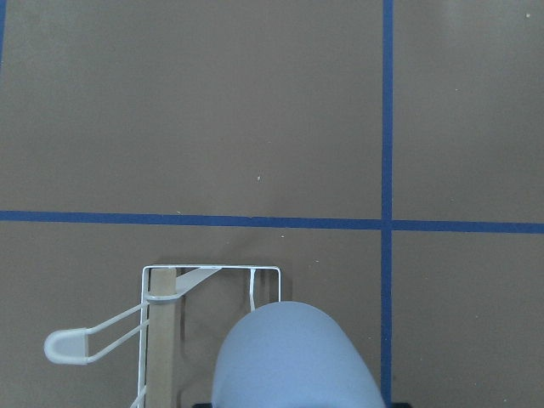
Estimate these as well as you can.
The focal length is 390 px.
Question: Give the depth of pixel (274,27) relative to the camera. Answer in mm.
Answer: approximately 400 millimeters

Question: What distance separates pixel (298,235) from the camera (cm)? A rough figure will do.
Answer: approximately 39 centimeters

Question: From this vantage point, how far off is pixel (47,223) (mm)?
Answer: approximately 396 millimeters

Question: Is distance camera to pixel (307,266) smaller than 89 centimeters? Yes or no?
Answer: yes

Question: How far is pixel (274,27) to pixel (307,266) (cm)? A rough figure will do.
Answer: approximately 24 centimeters

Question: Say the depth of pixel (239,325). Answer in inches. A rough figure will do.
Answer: approximately 7 inches

